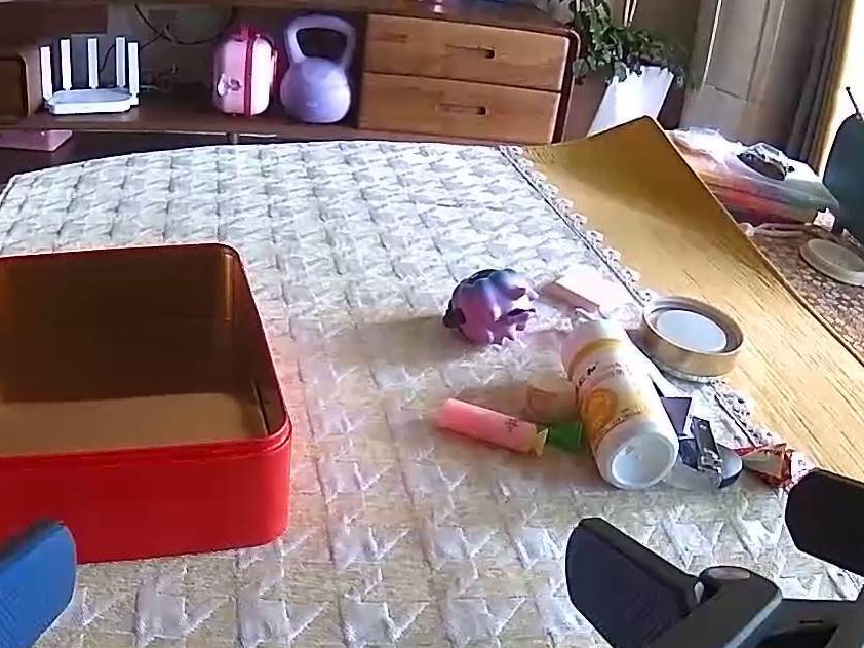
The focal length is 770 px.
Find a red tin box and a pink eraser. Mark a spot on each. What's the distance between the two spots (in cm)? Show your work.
Red tin box: pixel (100, 391), depth ≈ 42.7 cm
Pink eraser: pixel (481, 424), depth ≈ 41.2 cm
Gap across the image ≈ 21.4 cm
Depth gap = 42.7 − 41.2 = 1.5 cm
Total distance = √(gap across the image² + depth gap²) = √(21.4² + 1.5²) = 21.5 cm
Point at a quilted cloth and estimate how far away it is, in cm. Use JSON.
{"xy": [413, 605], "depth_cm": 32.1}
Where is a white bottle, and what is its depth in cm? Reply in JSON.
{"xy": [624, 419], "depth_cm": 37.4}
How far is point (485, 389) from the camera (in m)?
0.458
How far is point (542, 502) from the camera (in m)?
0.379
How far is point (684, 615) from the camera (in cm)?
9.3
